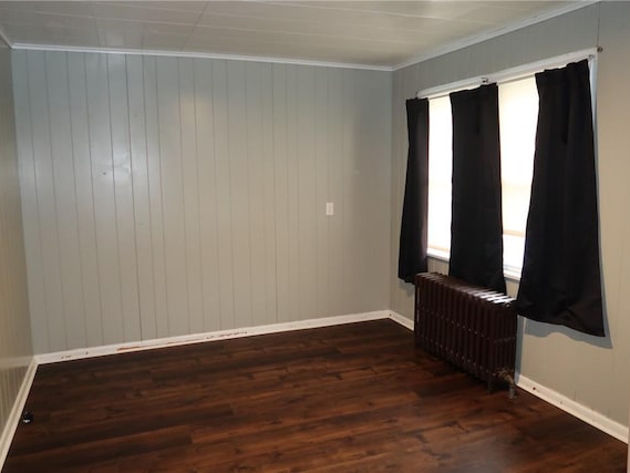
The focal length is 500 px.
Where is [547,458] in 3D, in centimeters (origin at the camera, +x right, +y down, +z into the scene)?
(122, 116, 265)

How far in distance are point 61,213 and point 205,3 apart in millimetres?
2050

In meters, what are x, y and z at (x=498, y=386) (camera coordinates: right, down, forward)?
(1.25, 1.02, 3.45)

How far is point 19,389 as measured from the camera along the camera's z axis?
3.24 metres

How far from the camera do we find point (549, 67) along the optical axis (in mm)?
3074

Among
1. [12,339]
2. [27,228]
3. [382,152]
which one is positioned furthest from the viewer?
[382,152]

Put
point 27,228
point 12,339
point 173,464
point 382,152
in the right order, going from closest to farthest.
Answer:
1. point 173,464
2. point 12,339
3. point 27,228
4. point 382,152

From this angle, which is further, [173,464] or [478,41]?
[478,41]

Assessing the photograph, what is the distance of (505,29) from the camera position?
3.38 meters

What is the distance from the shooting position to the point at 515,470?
101 inches

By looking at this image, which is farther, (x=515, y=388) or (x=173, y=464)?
(x=515, y=388)

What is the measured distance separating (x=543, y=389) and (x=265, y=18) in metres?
2.97

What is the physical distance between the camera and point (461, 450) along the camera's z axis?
8.97 feet

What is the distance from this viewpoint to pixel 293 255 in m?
4.64

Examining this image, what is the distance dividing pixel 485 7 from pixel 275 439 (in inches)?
109

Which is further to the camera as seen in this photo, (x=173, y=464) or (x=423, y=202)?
(x=423, y=202)

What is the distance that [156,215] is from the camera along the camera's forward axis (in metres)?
4.14

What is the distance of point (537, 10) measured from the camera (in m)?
3.02

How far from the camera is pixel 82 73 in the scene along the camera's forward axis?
382cm

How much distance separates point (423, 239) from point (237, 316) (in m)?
1.79

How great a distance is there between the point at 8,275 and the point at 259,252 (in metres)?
1.98

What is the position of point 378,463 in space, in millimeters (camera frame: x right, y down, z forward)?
(327, 1176, 2606)

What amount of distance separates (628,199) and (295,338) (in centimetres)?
280
